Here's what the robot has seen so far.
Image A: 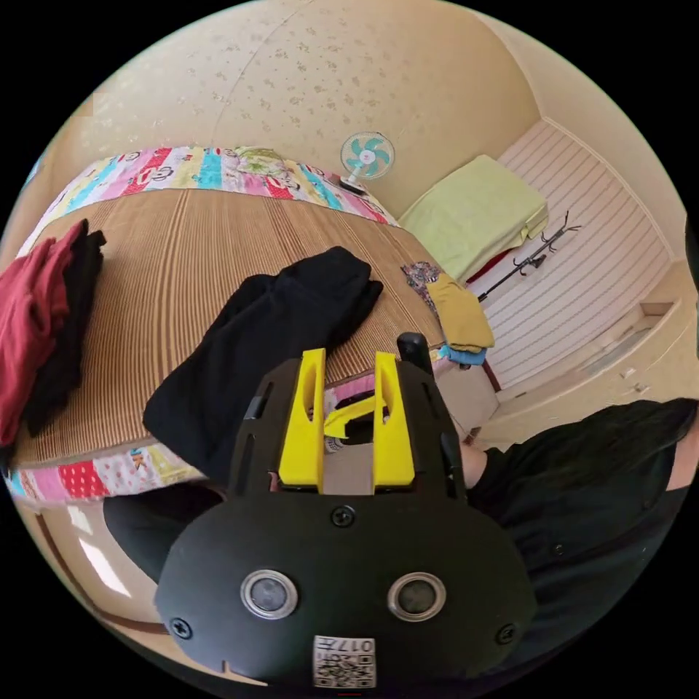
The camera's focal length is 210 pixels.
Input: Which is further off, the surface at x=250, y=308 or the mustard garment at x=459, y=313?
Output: the mustard garment at x=459, y=313
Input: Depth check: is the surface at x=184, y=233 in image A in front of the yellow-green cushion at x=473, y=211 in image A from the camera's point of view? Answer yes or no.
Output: yes
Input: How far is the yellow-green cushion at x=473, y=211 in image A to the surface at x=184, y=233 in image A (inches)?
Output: 82.6 inches
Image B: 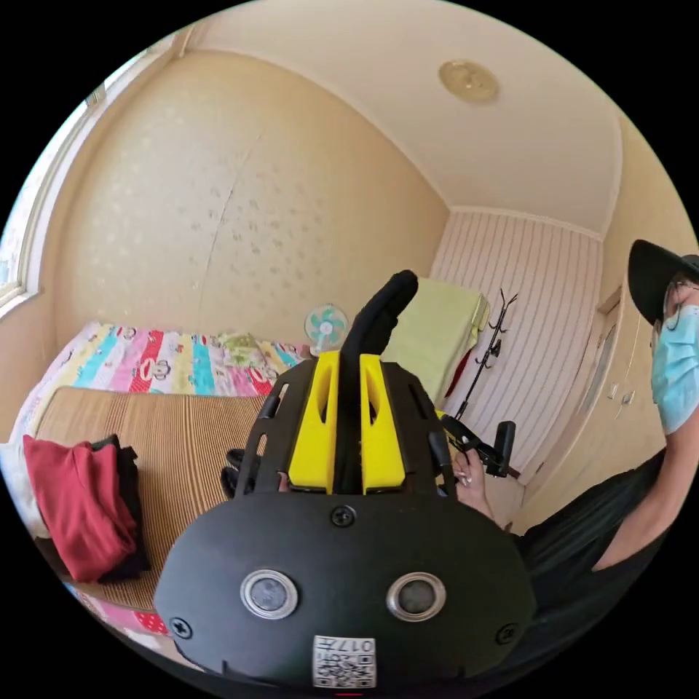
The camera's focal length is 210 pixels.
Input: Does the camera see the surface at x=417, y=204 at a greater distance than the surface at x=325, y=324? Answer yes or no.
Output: yes
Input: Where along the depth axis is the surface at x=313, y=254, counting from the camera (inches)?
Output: 61.2 inches
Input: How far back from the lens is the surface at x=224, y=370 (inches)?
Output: 41.4 inches
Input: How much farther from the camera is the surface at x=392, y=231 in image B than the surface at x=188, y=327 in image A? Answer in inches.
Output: 61.7 inches
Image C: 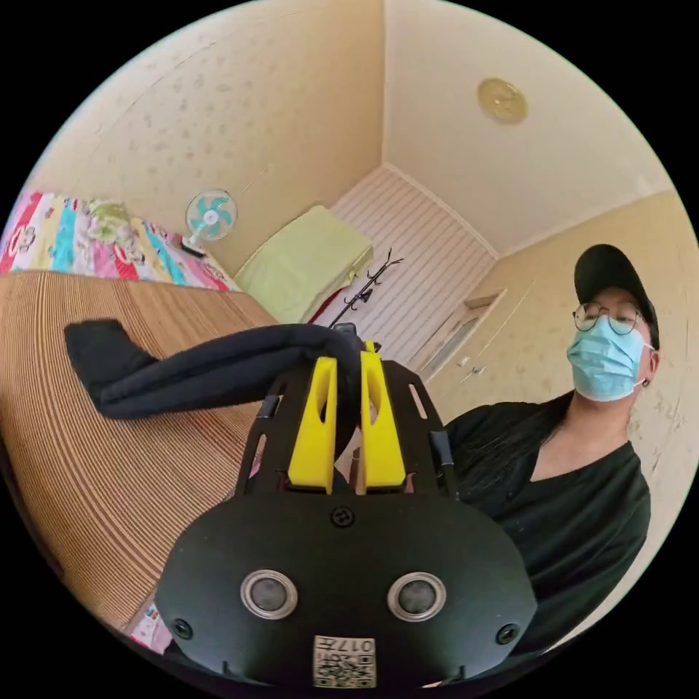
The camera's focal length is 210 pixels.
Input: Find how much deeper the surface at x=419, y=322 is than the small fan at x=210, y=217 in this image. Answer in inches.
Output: 61.7 inches
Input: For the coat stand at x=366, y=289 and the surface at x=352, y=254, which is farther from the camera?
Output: the coat stand at x=366, y=289
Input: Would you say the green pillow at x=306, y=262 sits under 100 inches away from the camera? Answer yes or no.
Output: yes
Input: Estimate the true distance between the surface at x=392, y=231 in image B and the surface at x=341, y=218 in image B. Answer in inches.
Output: 24.6 inches
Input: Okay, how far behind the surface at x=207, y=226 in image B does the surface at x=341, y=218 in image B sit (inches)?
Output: 19.9 inches
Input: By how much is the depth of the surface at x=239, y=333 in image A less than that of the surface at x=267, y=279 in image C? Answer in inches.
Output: 63.3 inches
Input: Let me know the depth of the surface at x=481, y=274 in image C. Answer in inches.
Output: 94.3 inches
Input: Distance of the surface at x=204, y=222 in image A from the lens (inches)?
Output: 16.7 inches
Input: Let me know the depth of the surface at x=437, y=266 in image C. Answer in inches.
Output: 93.7 inches
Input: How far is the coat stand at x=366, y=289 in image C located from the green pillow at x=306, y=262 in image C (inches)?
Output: 30.2 inches
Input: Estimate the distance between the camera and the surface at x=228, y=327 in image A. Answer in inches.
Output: 12.6 inches
